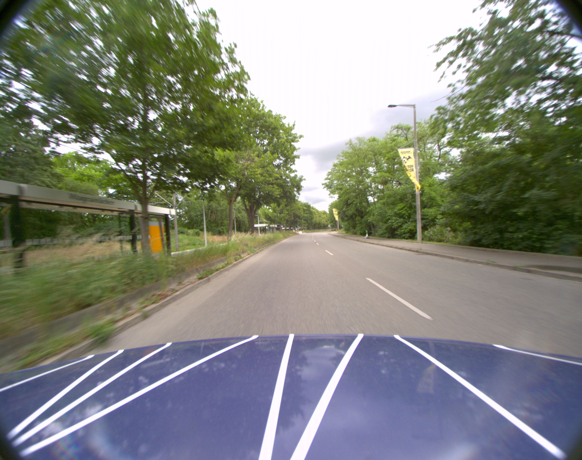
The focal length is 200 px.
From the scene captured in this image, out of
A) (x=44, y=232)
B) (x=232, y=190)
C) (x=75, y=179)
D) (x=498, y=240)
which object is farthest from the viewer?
(x=75, y=179)

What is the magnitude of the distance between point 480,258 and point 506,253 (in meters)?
1.50

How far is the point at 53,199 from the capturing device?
18.8 ft

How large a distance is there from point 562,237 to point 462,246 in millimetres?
6246

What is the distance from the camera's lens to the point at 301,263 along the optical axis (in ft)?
33.3

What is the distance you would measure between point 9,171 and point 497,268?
29.4 m

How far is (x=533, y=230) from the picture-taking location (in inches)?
336

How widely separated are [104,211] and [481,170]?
1550 centimetres

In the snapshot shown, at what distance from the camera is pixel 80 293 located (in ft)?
11.2

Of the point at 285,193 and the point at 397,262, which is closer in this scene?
the point at 397,262

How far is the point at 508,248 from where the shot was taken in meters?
9.71

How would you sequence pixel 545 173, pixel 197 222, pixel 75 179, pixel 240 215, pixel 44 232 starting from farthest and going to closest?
pixel 240 215, pixel 197 222, pixel 75 179, pixel 44 232, pixel 545 173

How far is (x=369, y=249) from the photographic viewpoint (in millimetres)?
15284

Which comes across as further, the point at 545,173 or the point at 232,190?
the point at 232,190

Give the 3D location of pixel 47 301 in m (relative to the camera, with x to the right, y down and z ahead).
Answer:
(-3.45, 0.98, 2.88)

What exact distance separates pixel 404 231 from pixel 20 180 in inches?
1238

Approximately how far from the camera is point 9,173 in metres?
15.0

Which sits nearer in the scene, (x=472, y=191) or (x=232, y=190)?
(x=472, y=191)

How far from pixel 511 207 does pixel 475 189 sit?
275 cm

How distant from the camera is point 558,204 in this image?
8465 millimetres

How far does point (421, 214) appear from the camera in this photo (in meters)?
18.8

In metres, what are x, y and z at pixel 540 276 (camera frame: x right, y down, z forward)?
(7.21, 1.27, 5.94)

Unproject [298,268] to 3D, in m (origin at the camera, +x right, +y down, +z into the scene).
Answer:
(0.26, 1.58, 9.00)
